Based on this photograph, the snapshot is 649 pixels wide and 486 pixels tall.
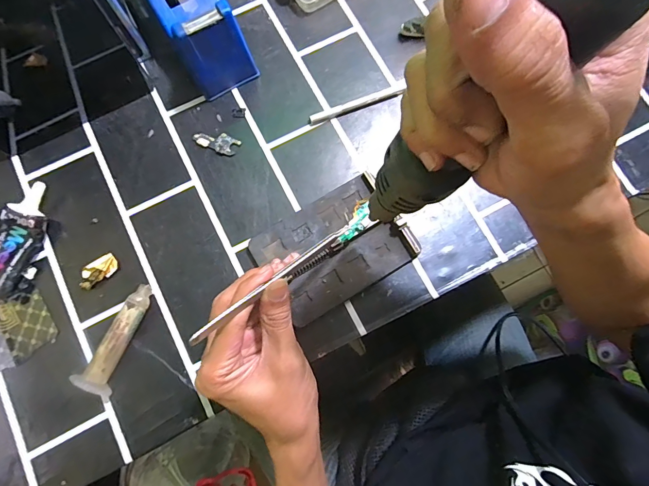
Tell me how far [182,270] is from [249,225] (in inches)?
2.76

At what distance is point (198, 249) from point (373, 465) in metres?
0.30

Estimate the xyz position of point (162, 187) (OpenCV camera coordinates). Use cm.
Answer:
(-14.9, -5.1, 35.1)

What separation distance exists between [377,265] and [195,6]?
28.3 cm

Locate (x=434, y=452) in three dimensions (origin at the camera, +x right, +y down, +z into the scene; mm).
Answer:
(107, 206, 368)

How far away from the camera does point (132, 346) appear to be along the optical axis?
1.037ft

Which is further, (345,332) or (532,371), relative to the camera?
(532,371)

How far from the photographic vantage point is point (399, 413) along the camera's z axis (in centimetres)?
46.2

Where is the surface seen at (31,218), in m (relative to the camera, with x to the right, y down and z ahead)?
(-0.249, -0.020, 0.325)

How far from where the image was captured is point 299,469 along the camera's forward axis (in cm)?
26.5

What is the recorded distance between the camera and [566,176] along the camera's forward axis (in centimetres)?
12.7

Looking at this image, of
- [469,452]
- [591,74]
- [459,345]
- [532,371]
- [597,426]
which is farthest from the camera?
[459,345]

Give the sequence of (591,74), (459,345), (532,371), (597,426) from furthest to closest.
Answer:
(459,345)
(532,371)
(597,426)
(591,74)

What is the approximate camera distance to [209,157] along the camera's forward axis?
1.168ft

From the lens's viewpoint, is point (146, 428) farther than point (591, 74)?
Yes

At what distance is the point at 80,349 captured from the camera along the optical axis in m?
0.32

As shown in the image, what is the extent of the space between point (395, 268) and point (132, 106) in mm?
296

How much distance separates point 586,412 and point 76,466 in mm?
408

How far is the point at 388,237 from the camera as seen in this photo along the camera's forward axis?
0.33m

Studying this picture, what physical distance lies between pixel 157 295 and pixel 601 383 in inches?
15.03

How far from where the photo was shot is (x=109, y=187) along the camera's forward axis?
1.150 feet

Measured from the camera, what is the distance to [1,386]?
1.034ft

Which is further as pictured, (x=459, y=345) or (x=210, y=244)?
(x=459, y=345)
